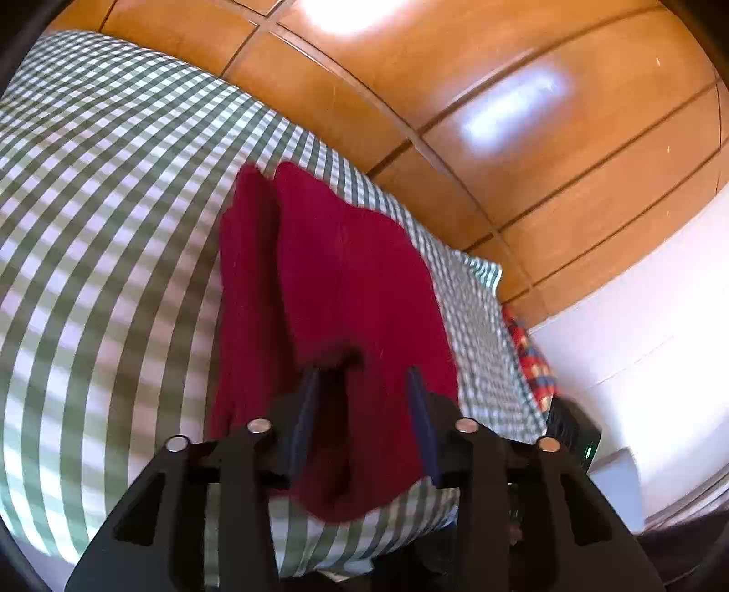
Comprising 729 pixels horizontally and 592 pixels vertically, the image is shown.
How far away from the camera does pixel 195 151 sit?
236mm

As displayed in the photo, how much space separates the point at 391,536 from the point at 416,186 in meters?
0.661

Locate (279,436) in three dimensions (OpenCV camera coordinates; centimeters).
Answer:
(-2.5, 3.9, 7.5)

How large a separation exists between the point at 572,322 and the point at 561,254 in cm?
57.0

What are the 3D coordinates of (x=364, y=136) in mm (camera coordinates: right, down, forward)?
(2, -353, 511)

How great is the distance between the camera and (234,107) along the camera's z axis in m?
0.318

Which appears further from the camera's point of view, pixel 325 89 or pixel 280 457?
pixel 325 89

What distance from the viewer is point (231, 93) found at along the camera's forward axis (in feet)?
1.074

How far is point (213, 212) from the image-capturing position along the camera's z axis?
22.6 cm

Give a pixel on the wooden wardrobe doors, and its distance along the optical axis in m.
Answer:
[456,91], 0.427 m

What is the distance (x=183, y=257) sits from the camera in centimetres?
18.8

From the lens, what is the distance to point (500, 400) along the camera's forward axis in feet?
1.845

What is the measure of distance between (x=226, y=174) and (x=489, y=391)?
594mm

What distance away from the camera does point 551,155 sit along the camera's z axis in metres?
0.535

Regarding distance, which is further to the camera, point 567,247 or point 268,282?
point 567,247

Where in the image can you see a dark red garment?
(328, 283)

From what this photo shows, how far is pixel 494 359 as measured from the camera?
655 mm

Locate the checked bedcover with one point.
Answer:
(100, 237)

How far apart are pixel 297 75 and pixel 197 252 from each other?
43.3 centimetres

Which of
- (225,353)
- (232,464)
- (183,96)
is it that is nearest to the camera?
(232,464)
